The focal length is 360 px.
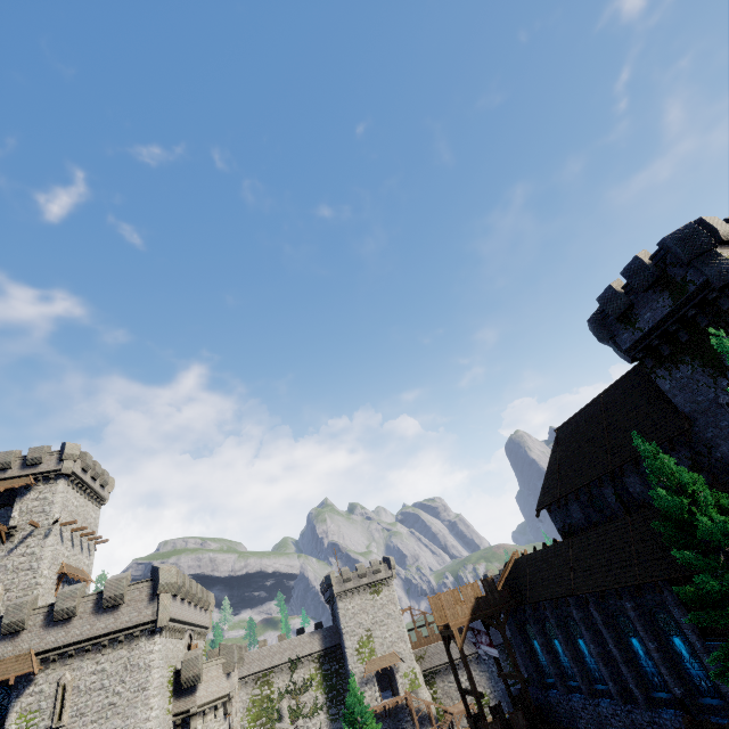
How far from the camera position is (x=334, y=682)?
5344cm

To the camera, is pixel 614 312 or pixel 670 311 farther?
pixel 614 312

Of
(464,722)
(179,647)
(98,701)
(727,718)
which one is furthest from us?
(464,722)

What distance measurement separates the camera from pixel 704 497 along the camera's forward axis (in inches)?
556

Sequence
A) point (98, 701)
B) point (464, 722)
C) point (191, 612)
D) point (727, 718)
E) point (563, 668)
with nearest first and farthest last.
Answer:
point (727, 718) < point (98, 701) < point (563, 668) < point (191, 612) < point (464, 722)

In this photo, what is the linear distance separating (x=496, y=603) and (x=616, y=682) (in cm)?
872

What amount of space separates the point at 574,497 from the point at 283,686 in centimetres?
5178

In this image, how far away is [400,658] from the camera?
53500mm

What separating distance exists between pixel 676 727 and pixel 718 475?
44.0 feet

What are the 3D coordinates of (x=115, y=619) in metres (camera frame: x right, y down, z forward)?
(-18.13, 18.54, 26.55)

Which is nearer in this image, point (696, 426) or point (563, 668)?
point (696, 426)

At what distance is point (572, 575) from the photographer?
25.6m

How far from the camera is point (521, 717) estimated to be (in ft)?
85.0

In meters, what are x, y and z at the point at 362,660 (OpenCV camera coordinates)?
(-0.25, 43.16, 53.22)

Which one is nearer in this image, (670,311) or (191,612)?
(670,311)

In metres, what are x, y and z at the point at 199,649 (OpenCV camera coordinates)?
(-13.52, 23.44, 29.94)

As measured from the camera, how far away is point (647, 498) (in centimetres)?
2270

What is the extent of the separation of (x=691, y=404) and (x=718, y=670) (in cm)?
1228

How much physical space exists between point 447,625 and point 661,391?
24.0m

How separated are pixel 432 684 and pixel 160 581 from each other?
4870cm

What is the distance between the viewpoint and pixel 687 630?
18.2 meters

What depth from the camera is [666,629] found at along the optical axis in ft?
64.6

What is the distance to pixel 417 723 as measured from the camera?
1914 inches
